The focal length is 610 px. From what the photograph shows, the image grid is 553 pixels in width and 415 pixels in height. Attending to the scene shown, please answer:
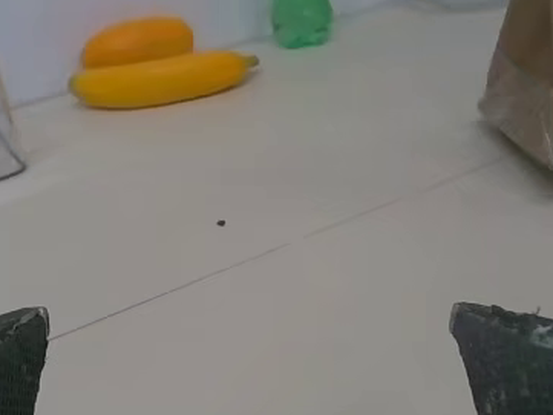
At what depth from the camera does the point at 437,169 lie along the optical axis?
0.355 m

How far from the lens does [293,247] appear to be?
293mm

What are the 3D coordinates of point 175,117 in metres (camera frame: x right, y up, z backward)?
(-0.083, 0.073, -0.496)

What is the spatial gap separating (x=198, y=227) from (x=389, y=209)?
9.9cm

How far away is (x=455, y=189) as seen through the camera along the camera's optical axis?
330 mm

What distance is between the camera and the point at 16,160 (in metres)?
0.437

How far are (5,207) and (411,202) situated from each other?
24.7 centimetres

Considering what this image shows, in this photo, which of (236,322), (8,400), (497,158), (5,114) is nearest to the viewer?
(8,400)

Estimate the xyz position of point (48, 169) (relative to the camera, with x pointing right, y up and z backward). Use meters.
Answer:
(-0.163, 0.028, -0.422)

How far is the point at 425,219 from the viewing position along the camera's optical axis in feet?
1.002

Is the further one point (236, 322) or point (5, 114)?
point (5, 114)

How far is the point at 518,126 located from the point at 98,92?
13.38 inches

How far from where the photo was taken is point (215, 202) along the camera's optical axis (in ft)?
1.131

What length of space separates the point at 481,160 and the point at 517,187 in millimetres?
39

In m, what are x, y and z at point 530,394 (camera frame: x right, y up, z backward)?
(0.033, -0.025, -0.081)

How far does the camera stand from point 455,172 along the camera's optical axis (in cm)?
34.9

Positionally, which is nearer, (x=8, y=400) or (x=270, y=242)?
(x=8, y=400)

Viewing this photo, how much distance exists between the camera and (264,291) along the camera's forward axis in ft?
0.859

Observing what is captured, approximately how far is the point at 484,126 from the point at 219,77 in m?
0.230

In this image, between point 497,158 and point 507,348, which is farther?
point 497,158

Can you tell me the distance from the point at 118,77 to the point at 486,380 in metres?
0.481

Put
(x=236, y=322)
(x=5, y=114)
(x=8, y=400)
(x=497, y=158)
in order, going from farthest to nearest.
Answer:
(x=5, y=114) > (x=497, y=158) > (x=236, y=322) > (x=8, y=400)

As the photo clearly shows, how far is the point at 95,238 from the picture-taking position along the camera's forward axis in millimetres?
321
